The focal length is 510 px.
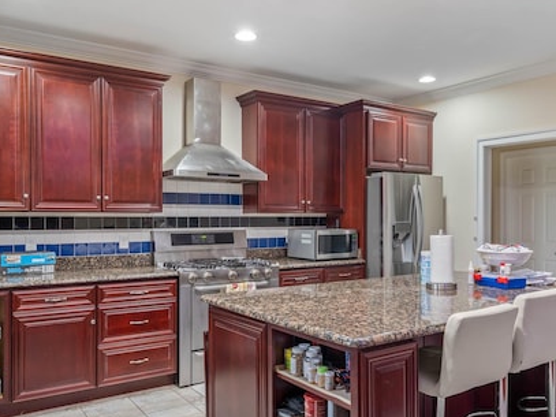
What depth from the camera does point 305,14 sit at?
3.43 metres

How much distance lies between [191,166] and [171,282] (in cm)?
93

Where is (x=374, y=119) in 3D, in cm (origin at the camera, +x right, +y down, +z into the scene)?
(94, -85, 491)

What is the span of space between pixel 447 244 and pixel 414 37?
6.01 feet

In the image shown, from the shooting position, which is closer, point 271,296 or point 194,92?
point 271,296

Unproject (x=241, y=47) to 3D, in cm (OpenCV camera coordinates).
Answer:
(-29, -126, 406)

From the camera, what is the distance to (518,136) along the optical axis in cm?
462

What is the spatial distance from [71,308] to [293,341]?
1882 mm

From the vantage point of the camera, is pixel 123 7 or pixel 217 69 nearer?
pixel 123 7

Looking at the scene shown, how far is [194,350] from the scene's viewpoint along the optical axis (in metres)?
3.86

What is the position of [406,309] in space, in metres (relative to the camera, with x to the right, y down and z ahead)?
(0.56, 0.44, 2.15)

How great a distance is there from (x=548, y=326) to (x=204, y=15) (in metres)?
2.78

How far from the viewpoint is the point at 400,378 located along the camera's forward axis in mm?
1786

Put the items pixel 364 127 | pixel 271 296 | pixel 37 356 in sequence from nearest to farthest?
1. pixel 271 296
2. pixel 37 356
3. pixel 364 127

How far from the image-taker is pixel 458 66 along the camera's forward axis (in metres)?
4.49

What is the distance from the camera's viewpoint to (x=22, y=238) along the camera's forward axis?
378 cm

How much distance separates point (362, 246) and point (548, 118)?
1992 millimetres

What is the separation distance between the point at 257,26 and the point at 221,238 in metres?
1.84

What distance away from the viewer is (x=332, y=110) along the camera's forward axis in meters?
5.07

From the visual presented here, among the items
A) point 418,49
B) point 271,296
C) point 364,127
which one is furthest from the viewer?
point 364,127

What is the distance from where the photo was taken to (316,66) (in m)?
4.55

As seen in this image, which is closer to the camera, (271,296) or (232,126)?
(271,296)

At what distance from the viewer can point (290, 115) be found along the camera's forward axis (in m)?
4.81
